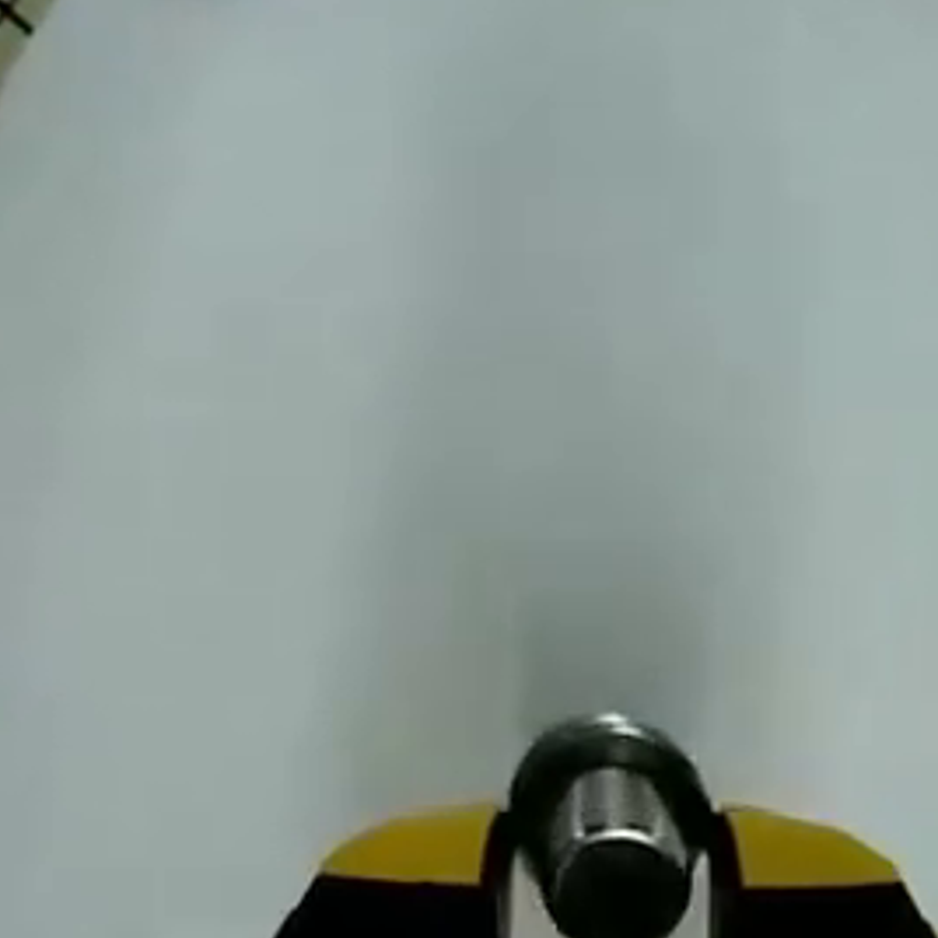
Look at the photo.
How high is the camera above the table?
6 in
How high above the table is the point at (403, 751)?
0 in
